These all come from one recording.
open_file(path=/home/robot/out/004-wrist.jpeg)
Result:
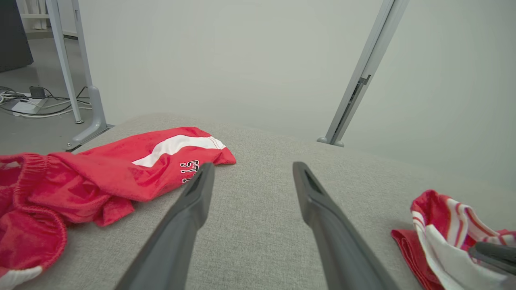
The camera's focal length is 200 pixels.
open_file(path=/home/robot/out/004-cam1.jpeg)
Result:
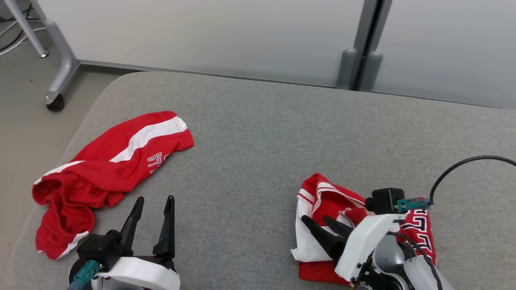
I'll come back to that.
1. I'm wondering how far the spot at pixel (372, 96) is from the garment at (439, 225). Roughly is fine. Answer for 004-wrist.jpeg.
60 cm.
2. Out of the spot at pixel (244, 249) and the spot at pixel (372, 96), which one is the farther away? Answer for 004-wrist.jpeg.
The spot at pixel (372, 96).
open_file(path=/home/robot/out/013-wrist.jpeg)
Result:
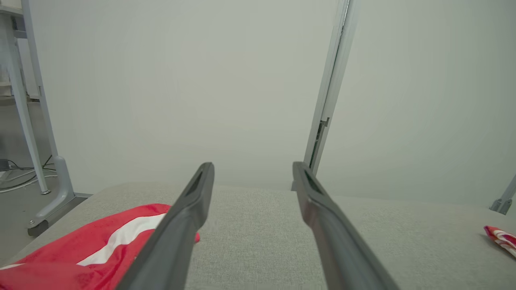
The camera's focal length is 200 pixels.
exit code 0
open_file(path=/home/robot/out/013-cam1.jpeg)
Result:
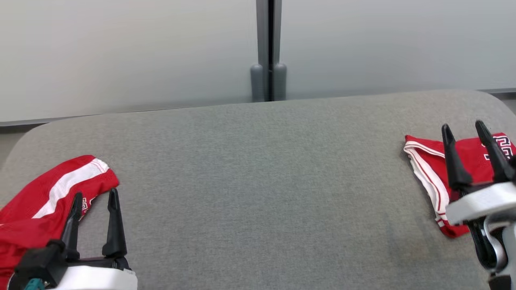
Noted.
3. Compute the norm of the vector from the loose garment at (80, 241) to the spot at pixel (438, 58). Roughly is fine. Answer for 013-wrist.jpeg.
105 cm.
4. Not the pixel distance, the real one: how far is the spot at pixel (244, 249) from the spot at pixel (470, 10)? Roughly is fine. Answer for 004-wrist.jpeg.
88 cm.
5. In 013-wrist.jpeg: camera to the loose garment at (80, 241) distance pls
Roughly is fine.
26 cm.
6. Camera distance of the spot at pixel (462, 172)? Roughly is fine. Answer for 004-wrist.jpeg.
80 cm.
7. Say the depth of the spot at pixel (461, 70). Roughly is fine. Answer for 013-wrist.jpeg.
66 cm.
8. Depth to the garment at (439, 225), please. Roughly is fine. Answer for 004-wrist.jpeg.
20 cm.
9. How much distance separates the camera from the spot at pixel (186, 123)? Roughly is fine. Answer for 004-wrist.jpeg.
41 cm.
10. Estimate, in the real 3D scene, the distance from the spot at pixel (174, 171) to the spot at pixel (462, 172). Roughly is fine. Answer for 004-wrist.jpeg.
113 cm.
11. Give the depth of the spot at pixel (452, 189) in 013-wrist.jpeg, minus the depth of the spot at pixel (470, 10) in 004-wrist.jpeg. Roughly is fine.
31 cm.
